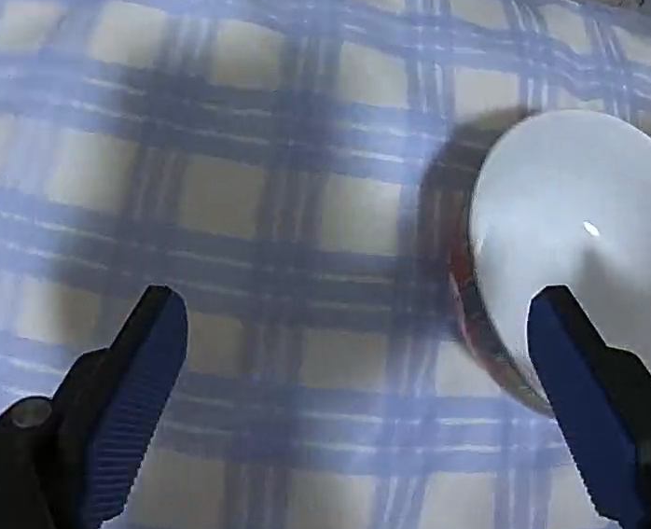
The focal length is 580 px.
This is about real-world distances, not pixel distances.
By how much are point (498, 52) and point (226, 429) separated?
190mm

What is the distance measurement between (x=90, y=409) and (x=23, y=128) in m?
0.159

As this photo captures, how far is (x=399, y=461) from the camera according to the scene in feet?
0.630

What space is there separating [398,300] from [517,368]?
2.33 inches

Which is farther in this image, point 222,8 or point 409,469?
point 222,8

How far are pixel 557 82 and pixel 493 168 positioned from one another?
3.78 inches

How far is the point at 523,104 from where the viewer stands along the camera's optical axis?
228 mm

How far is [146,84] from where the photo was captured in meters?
0.208

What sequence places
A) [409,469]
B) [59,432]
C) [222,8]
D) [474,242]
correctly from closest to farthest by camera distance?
1. [59,432]
2. [474,242]
3. [409,469]
4. [222,8]

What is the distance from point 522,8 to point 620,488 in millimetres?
244

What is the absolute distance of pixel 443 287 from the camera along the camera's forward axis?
0.208m

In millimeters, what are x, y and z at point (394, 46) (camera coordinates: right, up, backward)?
(28, 91, -227)

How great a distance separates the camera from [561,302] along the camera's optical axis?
101mm

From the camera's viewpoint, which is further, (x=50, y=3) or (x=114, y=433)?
(x=50, y=3)

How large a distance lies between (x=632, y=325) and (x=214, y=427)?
0.529ft

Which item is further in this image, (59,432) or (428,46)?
(428,46)

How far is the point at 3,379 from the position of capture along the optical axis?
17.9cm

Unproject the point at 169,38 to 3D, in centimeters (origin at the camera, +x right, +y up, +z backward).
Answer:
(-6.4, 8.8, -21.2)

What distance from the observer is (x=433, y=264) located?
0.687 ft

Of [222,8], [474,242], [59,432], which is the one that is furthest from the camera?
[222,8]

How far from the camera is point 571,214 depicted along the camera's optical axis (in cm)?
21.1

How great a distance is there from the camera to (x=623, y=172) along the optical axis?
0.641 feet

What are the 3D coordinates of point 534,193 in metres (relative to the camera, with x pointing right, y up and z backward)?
(0.076, 0.024, -0.200)
